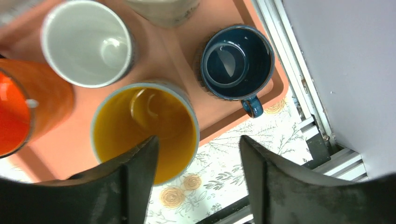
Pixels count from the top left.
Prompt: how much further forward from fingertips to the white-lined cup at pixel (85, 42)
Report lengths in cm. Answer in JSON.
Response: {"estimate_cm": 10.8}

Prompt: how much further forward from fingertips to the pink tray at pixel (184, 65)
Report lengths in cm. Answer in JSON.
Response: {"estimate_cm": 13.3}

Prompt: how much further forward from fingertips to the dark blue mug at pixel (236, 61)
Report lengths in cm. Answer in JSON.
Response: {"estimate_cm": 13.8}

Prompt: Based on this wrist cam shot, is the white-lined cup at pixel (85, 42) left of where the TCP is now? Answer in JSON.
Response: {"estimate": true}

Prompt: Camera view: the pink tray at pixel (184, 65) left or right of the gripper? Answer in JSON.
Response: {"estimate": "left"}

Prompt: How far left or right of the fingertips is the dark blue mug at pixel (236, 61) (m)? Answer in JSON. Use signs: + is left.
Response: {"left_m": -0.047}

